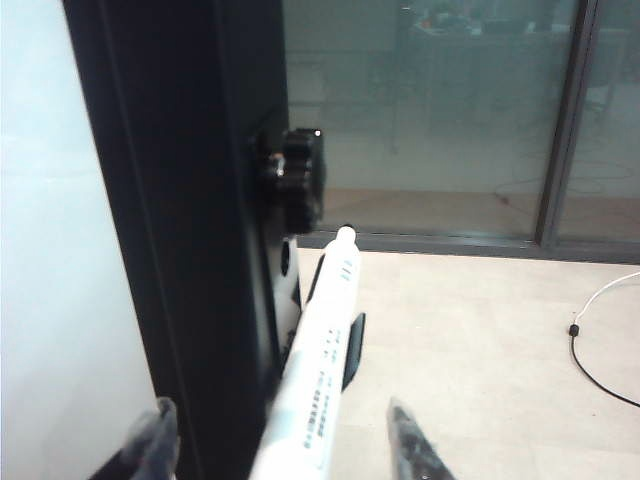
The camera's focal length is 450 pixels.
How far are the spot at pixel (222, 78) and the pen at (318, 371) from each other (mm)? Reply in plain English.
In the real scene, the spot at pixel (222, 78) and the pen at (318, 371) are separated by 67 mm, point to point.

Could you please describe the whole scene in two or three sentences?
A white marker-like pen with printed text sits beside a black upright frame that has a black knob on it, next to a smooth white panel. Behind it are a pale floor, a cable on the right and dark-framed glass panels. The tips of two gripper fingers show at the bottom of the view.

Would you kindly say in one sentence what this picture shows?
The picture shows a gripper's fingers near a white pen beside a black frame, with a pale floor and glass panels in the background.

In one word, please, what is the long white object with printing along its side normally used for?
Writing

